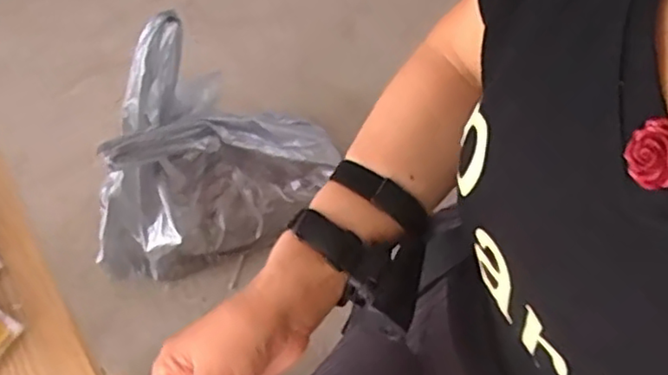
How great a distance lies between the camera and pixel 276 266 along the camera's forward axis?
41.4cm

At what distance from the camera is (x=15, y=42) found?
148.4 cm

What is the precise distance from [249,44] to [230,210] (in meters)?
0.62

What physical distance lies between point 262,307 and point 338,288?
2.31 inches

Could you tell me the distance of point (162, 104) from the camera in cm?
101.8

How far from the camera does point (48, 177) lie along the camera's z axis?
4.543 ft

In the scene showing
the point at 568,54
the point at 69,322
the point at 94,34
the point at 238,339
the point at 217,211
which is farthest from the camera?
the point at 94,34

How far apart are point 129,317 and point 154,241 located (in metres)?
0.16

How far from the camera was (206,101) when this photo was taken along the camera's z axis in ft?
3.65

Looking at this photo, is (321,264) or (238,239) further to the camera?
(238,239)

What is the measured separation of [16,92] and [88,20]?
1.040 feet

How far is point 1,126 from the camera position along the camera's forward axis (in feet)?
4.54

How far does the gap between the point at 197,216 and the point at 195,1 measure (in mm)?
671

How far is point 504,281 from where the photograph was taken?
325 millimetres

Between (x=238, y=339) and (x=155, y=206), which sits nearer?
(x=238, y=339)

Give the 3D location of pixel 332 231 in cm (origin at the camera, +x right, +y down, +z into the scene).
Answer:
(-0.1, 3.0, 43.0)

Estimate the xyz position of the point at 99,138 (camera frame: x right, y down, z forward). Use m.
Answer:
(-0.553, -0.116, 1.482)

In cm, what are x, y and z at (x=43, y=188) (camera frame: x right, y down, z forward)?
(-63.2, 0.2, 137.0)

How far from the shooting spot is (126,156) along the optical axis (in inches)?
35.70

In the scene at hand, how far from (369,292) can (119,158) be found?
23.83 inches

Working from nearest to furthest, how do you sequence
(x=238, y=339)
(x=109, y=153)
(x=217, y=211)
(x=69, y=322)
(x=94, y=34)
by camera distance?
(x=238, y=339)
(x=69, y=322)
(x=109, y=153)
(x=217, y=211)
(x=94, y=34)

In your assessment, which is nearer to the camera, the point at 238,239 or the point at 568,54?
the point at 568,54

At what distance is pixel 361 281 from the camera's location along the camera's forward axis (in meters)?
0.41
